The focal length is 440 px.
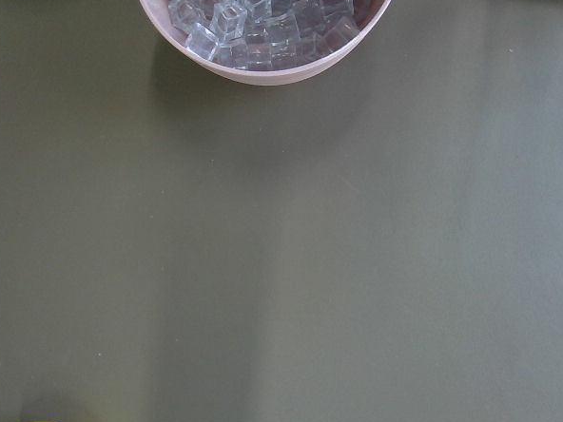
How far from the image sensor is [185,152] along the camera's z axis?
406 millimetres

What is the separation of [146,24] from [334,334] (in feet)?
1.10

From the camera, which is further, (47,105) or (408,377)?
(47,105)

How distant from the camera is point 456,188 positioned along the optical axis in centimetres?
39.1

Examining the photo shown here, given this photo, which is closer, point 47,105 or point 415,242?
point 415,242

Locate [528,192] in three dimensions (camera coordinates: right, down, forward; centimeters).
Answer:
(21.6, -1.6, 38.8)

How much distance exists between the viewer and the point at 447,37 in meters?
0.40

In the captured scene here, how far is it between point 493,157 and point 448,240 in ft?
0.28

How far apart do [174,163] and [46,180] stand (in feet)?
0.40

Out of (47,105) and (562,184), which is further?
(47,105)

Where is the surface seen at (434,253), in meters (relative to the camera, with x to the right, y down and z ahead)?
(0.134, 0.037, 0.388)

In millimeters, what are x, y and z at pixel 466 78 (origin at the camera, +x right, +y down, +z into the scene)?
(167, -120, 399)

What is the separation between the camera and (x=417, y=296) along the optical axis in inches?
15.18

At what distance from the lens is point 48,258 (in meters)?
0.40

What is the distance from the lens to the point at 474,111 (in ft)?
1.30

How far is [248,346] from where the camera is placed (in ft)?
1.28

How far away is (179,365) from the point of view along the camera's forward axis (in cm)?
39.1

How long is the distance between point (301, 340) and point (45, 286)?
0.24 m

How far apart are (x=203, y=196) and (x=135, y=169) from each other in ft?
0.23

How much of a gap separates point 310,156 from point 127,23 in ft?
0.71

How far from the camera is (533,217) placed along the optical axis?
386 mm
